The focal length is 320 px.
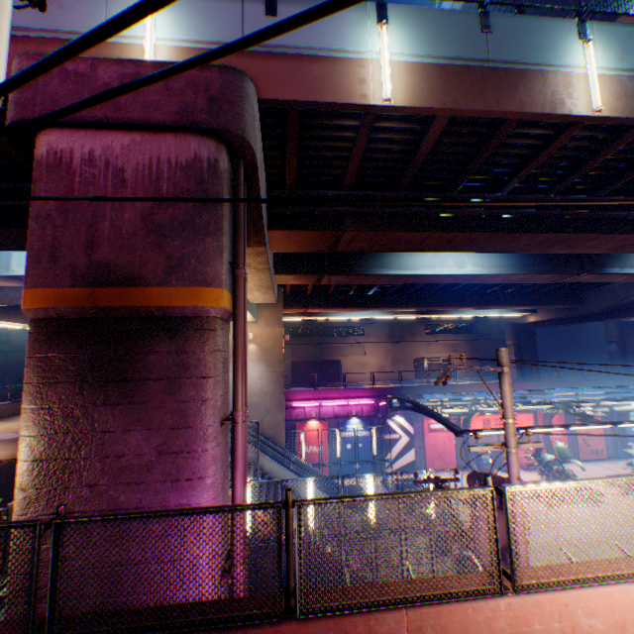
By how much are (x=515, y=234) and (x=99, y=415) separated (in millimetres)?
12622

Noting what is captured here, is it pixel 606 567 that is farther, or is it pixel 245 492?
pixel 245 492

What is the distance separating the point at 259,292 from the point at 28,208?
850 centimetres

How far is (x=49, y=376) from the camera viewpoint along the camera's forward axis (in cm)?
503

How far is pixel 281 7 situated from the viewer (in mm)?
7023

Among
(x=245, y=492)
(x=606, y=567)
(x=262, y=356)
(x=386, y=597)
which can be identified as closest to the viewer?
(x=386, y=597)

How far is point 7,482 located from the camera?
10047mm

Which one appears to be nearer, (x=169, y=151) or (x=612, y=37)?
(x=169, y=151)

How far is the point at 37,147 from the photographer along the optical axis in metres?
5.54

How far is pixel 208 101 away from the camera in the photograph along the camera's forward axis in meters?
5.73

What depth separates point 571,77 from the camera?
7.59m

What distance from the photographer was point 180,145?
5656 mm

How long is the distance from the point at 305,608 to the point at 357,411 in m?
23.9

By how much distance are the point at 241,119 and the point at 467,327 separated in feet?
172

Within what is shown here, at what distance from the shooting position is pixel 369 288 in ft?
88.1

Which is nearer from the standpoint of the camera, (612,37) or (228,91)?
(228,91)

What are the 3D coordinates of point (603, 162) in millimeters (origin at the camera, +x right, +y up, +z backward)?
(8807, 4730, -9734)

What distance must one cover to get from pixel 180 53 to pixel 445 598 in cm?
1023

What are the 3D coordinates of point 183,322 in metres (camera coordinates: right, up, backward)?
(-2.24, -0.09, -5.34)

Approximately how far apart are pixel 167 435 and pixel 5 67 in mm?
4690

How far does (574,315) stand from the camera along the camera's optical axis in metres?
30.0

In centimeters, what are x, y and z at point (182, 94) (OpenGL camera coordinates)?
(-241, 400, -570)

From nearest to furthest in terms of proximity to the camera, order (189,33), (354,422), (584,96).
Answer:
(189,33)
(584,96)
(354,422)
